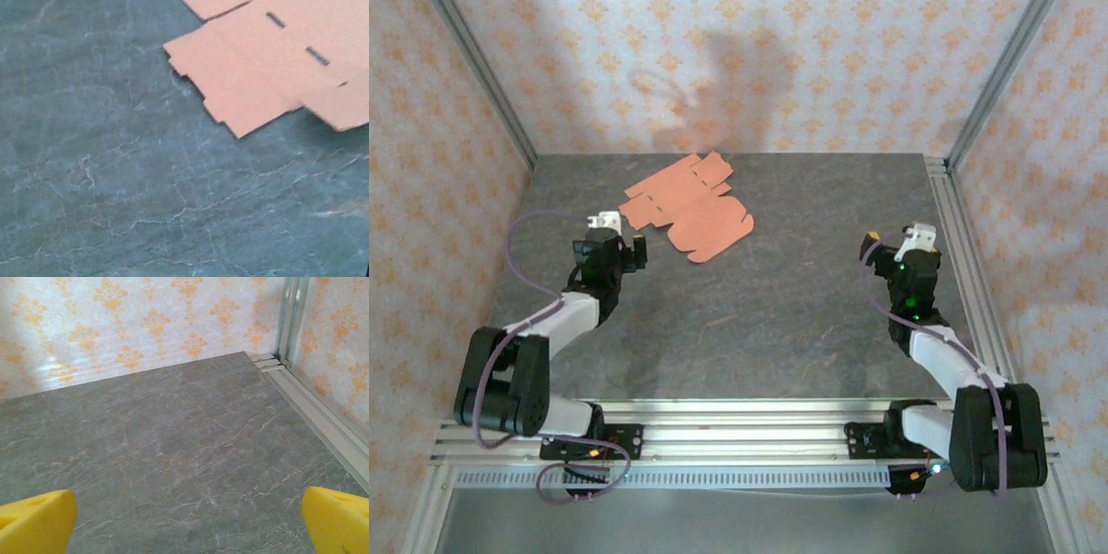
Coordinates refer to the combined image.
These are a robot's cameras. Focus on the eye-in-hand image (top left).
Prompt: I need to know which is nearer the camera, the point at (73,45) or the point at (154,159).
Response: the point at (154,159)

Prompt: Which would the camera see as farther away: the point at (50,219) or the point at (207,91)?
Response: the point at (207,91)

Prompt: Going by depth from the camera, is the point at (62,231) the nearer one relative to the paper box at pixel (353,20)? (yes/no)
Response: yes

Prompt: Can you tell how far the point at (346,39) is from the camera? No need to be exact.
Response: about 29 cm

Prompt: Range to the point at (275,174)? No need to be exact.
Response: about 24 cm

